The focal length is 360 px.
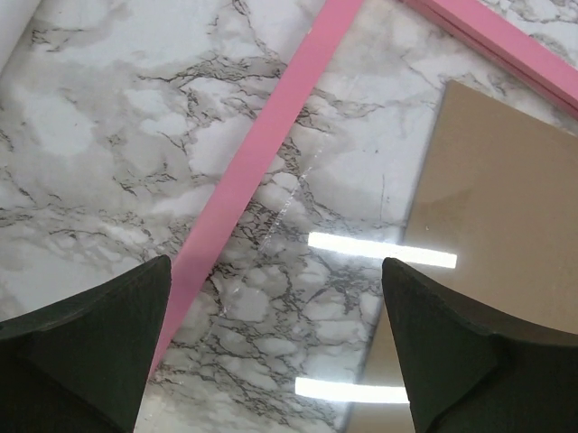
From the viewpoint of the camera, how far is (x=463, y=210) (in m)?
0.249

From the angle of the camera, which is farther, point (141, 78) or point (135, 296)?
point (141, 78)

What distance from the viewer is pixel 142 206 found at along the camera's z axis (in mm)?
211

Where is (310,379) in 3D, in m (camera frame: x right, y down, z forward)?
(0.012, 0.101, 0.224)

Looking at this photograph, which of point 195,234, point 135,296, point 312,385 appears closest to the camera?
point 135,296

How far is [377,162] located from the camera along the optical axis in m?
0.241

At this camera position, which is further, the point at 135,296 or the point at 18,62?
the point at 18,62

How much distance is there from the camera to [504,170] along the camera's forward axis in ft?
0.841

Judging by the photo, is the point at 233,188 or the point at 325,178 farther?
the point at 325,178

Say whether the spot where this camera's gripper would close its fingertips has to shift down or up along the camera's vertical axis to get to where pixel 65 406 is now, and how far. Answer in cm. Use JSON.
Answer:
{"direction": "down", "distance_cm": 2.4}

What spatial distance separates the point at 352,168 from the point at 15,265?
20.9cm

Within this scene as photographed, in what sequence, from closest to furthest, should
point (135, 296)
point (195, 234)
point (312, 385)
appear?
1. point (135, 296)
2. point (195, 234)
3. point (312, 385)

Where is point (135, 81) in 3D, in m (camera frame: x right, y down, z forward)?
(-0.095, -0.085, 0.214)

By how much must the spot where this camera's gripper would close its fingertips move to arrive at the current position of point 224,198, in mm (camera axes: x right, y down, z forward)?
(-31, -31, 51)

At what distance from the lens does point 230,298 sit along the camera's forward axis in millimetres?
217

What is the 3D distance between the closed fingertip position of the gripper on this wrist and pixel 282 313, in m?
0.084

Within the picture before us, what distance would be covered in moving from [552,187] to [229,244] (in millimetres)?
242

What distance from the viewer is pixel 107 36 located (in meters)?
0.212

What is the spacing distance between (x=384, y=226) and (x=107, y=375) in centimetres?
18.6

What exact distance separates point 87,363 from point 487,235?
9.93 inches

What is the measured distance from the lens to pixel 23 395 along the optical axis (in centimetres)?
6.8

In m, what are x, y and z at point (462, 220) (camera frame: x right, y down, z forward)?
(0.120, 0.000, 0.248)

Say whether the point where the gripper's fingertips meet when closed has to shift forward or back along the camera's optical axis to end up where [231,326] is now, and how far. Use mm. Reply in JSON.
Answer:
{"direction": "forward", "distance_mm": 68}

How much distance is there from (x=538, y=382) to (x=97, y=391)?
0.100 m

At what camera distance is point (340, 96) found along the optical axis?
23.9cm

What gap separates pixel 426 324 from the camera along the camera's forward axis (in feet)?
0.331

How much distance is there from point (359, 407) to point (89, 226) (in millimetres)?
202
